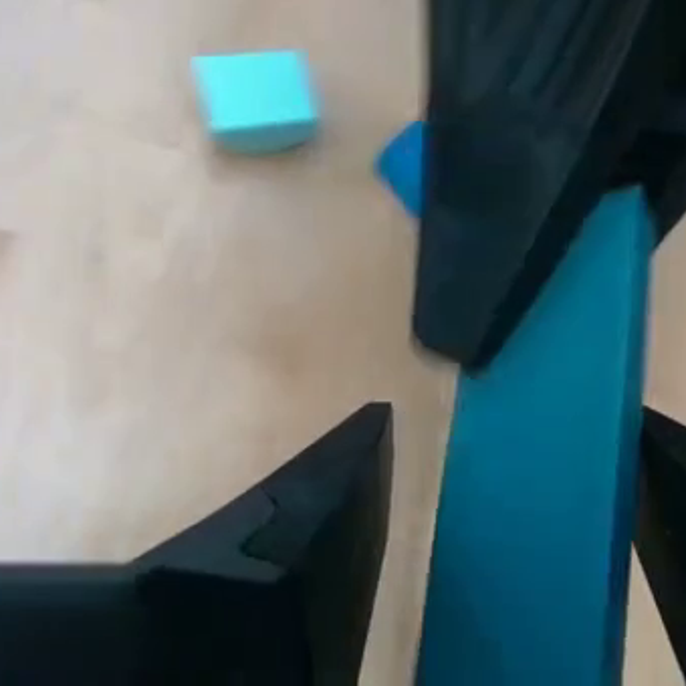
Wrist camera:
Of the cyan cube and the long teal bar, the one nearer the lens is the long teal bar.
The estimated width of the cyan cube is 0.038 m.
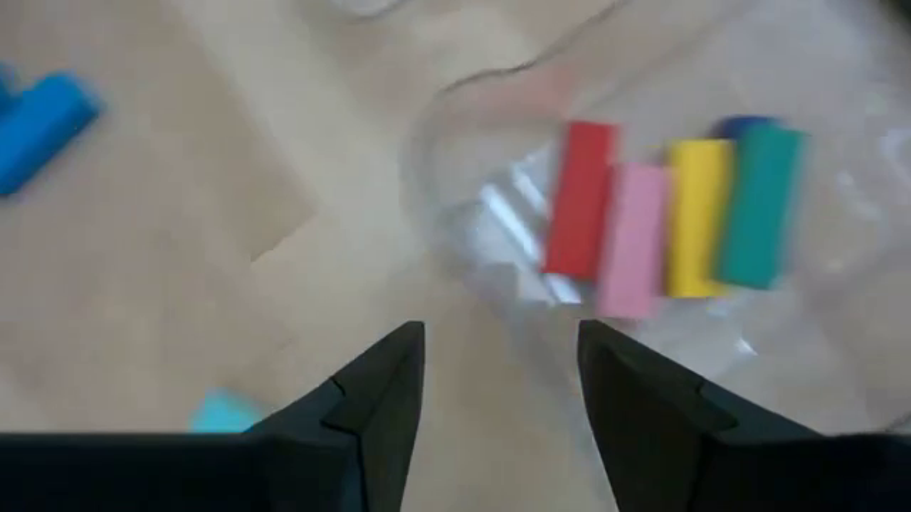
The estimated width of the pink bar near 636,241 is 0.028 m.
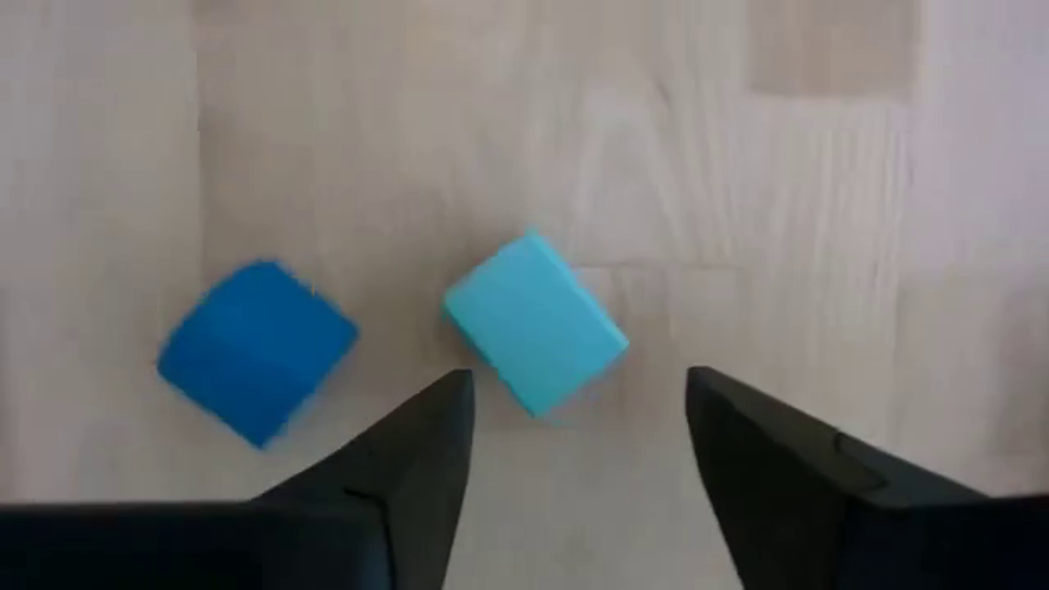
The estimated width of the light blue block near 533,343 is 0.038 m.
